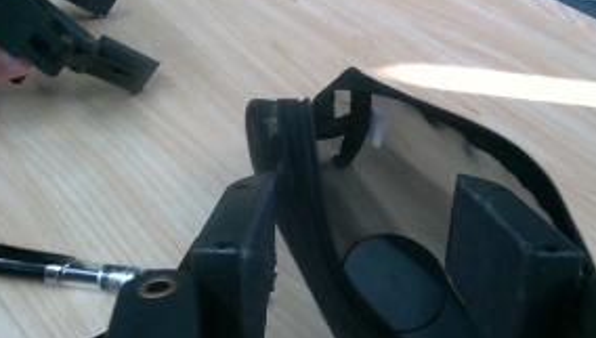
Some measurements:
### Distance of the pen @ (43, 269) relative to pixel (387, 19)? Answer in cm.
29.6 centimetres

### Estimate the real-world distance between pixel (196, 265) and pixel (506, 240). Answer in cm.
5.3 centimetres

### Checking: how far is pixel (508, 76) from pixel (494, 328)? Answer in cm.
29.0 centimetres

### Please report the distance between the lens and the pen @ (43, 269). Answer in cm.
20.3 centimetres

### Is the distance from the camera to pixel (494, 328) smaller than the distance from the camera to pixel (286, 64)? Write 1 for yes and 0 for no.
1

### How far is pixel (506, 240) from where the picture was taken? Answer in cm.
7.7 centimetres

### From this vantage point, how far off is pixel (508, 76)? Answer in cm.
32.7 centimetres

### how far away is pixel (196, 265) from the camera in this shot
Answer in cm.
7.2 centimetres

